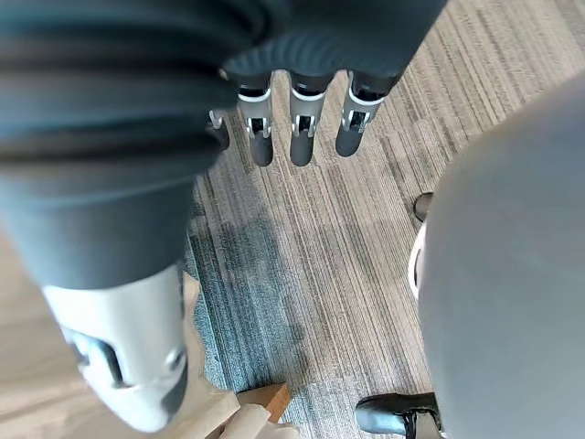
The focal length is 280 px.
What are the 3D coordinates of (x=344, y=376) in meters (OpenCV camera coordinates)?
(0.120, 0.298, 0.560)

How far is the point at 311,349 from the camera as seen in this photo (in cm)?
57.7

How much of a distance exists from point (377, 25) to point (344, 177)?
51.8 centimetres

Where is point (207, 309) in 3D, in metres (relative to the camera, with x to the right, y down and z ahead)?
(-0.179, 0.183, 0.633)

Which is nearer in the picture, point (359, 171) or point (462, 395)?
point (462, 395)

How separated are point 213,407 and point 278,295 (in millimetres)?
293

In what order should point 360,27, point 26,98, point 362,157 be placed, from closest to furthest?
point 26,98
point 360,27
point 362,157

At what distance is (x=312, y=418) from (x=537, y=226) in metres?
0.61

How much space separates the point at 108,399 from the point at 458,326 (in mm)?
146

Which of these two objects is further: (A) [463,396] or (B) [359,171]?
(B) [359,171]

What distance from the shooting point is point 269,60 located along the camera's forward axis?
0.07 m

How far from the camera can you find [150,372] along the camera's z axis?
9.3cm

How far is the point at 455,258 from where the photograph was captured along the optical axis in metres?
0.13

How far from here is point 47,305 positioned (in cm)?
19.8

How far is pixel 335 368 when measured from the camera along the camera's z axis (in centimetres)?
56.5

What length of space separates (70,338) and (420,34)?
13.0 centimetres

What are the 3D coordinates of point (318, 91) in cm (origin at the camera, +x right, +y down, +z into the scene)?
(1.4, -5.9, 11.8)

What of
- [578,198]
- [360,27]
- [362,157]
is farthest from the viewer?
[362,157]

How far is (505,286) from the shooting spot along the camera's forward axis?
113 millimetres

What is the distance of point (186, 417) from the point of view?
0.28m

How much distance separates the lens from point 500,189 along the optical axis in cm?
12.2

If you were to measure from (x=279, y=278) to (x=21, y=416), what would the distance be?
0.46 meters

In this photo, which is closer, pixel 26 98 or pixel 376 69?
pixel 26 98
